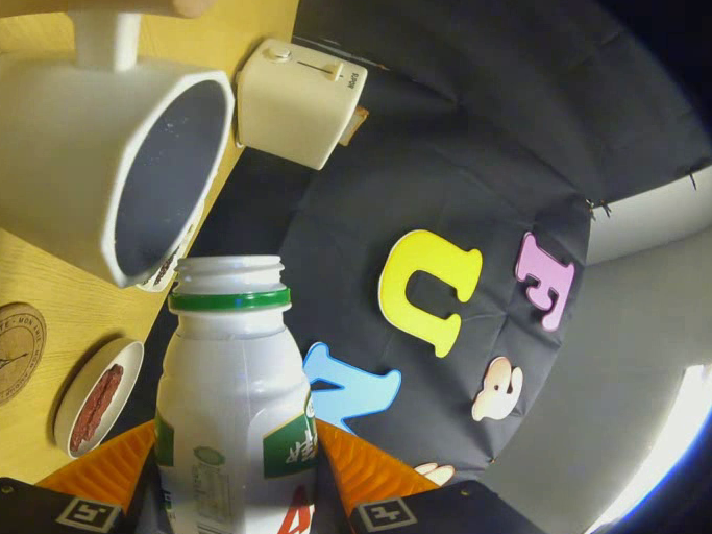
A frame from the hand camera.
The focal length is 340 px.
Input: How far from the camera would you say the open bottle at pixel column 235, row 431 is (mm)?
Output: ~82 millimeters.
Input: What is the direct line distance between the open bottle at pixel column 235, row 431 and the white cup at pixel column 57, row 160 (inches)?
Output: ~3.5 inches.
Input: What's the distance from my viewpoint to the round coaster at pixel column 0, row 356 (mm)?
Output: ~104 millimeters.
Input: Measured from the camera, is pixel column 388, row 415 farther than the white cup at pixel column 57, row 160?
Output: Yes.
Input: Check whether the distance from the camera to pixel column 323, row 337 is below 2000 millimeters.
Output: Yes.
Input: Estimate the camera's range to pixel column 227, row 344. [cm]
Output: ~8.9 centimeters.
